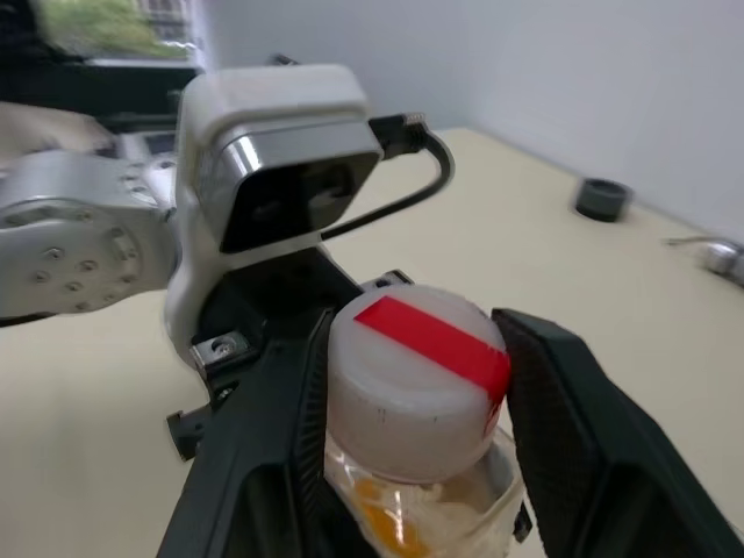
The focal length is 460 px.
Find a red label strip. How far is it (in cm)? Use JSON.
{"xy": [469, 357], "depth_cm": 9.0}
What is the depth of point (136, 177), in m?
0.191
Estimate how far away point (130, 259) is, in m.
0.191
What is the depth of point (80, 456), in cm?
25.8
